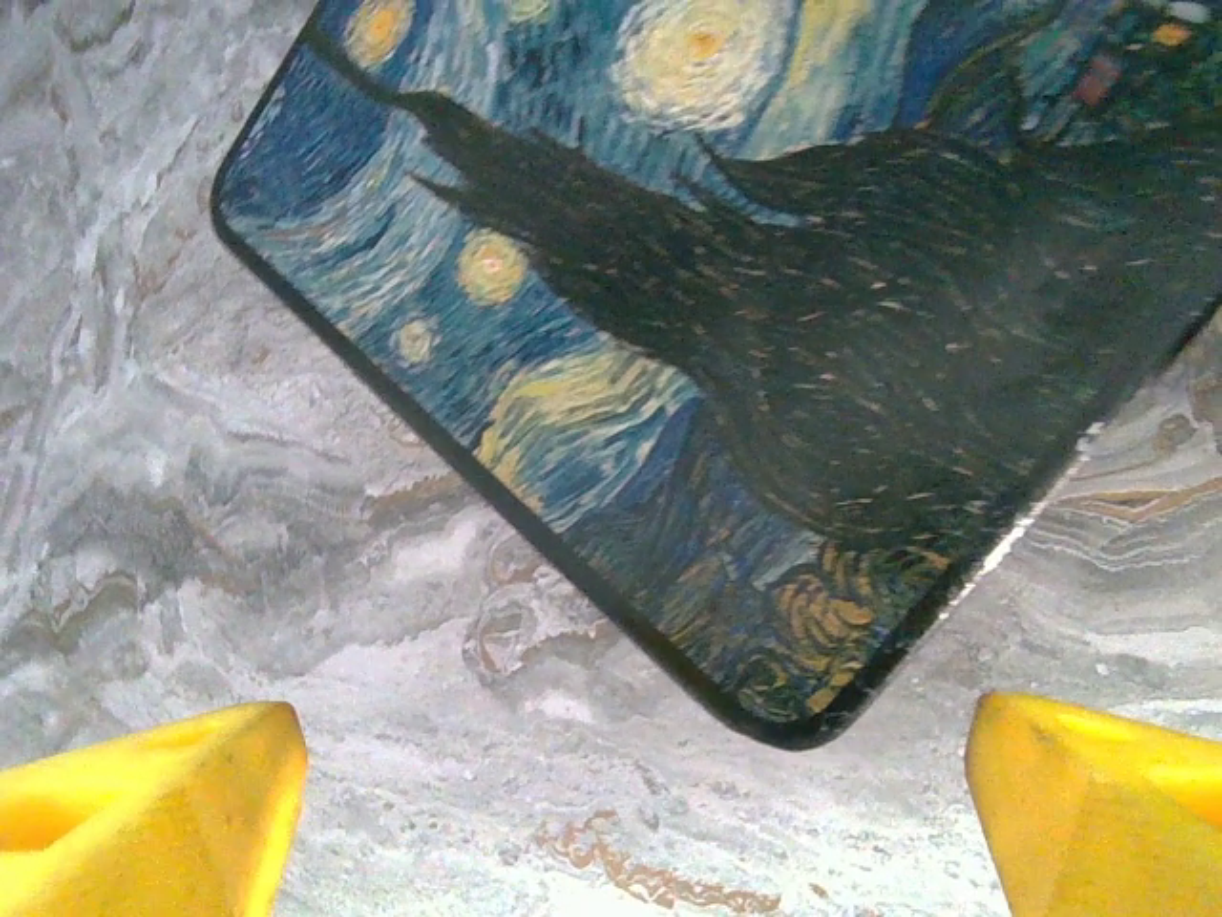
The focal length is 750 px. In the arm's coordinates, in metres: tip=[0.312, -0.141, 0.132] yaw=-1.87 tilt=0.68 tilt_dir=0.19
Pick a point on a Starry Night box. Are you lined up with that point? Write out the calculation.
Starry Night box: pixel (760, 295)
Going straight down, the gripper lands at: (697, 703)
Offset right in the image ≈ 0.012 m
Offset up in the image ≈ 0.066 m
Image right, in the arm's axes = (cos(yaw), sin(yaw)) = (cos(-1.87), sin(-1.87)) = (-0.295, -0.956)
Image up, in the arm's axes = (-sin(yaw), cos(yaw)) = (0.956, -0.295)
Move = offset right * image right + offset up * image up = 0.012 * (-0.295, -0.956) + 0.066 * (0.956, -0.295) = (0.060, -0.031) m
Goal = tip + move = (0.312, -0.141) + (0.060, -0.031) = (0.372, -0.172) m
Length of the move = sqrt(0.060^2 + (-0.031)^2) = 0.068 m
Lined up (within 0.02 m)? 0.068 >= 0.02, so no
